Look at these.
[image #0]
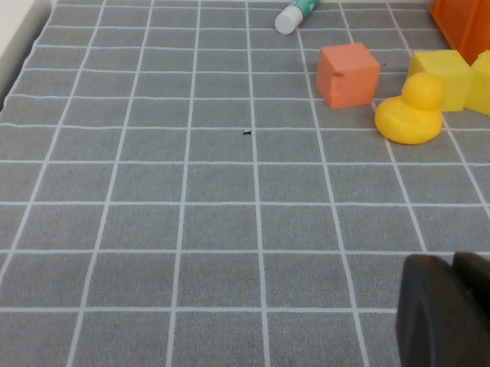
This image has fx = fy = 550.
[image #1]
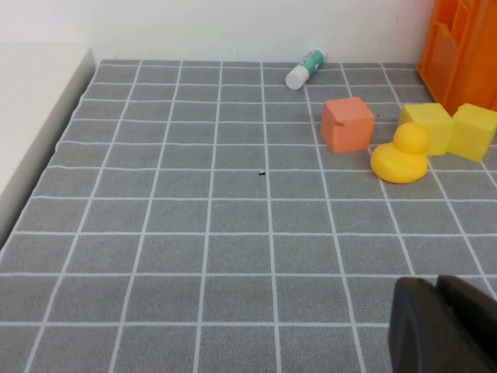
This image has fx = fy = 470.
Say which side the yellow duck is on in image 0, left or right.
Right
